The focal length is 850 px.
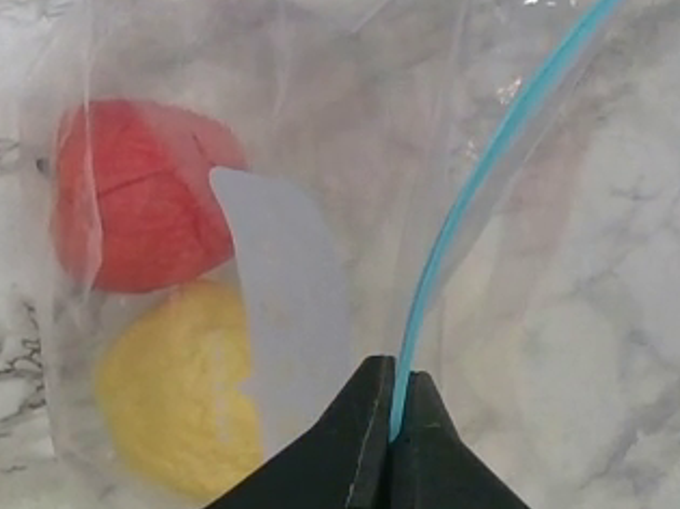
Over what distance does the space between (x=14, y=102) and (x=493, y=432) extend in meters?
0.239

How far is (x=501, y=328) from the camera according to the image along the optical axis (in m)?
0.379

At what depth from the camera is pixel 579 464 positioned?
399 mm

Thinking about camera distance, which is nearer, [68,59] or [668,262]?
[68,59]

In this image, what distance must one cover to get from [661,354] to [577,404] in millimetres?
54

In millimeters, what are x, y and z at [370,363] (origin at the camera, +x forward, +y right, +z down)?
(142, 5, 18)

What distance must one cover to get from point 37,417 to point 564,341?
22.8cm

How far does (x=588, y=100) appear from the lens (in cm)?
38.5

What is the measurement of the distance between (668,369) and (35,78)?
315mm

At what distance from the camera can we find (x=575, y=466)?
39.9cm

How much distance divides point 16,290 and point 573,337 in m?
0.240

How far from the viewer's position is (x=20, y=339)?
31.6 cm

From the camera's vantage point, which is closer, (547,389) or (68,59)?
(68,59)

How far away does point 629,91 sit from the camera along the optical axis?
0.392m

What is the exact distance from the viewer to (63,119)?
1.020 ft

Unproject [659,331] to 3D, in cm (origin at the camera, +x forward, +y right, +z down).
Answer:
(40.8, 16.0, 3.8)

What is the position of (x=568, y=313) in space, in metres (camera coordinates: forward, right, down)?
(0.390, 0.108, 0.028)

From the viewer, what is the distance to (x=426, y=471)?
0.304ft

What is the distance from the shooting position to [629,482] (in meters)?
0.410

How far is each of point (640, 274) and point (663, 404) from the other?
0.070m
